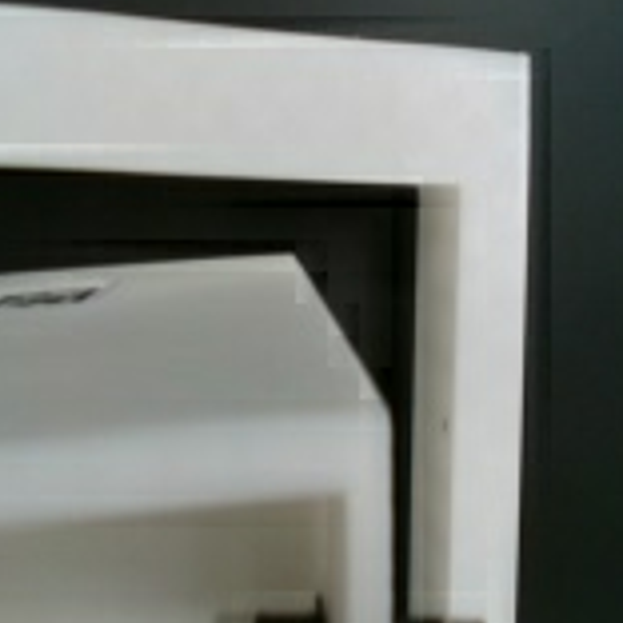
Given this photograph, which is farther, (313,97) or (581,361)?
(581,361)

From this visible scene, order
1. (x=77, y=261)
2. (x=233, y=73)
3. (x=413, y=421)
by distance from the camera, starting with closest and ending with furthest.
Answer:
(x=233, y=73)
(x=77, y=261)
(x=413, y=421)

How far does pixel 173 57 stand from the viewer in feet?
0.491

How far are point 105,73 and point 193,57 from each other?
0.020 metres

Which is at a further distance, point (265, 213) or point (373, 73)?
point (265, 213)

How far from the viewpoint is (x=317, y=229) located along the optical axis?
191 millimetres

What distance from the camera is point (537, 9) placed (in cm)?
20.3

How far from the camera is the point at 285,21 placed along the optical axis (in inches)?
7.29

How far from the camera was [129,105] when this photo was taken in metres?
0.148

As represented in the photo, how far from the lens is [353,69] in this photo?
0.160 m

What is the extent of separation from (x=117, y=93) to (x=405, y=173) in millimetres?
72

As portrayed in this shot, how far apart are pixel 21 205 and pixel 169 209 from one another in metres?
0.039

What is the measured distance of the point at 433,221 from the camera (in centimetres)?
18.6

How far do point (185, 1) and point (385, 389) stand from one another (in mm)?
88

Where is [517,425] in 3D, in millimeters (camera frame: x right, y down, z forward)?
(57, 18, 174)

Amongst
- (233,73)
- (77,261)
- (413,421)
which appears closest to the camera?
(233,73)

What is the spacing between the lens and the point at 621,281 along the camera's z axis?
21.5 cm

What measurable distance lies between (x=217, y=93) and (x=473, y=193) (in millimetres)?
69

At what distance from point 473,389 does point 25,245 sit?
124mm

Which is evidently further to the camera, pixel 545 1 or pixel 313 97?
pixel 545 1

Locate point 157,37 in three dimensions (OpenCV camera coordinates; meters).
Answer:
(-0.036, -0.036, 0.149)

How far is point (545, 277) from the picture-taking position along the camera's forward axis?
208mm

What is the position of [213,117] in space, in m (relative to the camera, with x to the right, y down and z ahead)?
(-0.024, -0.026, 0.153)
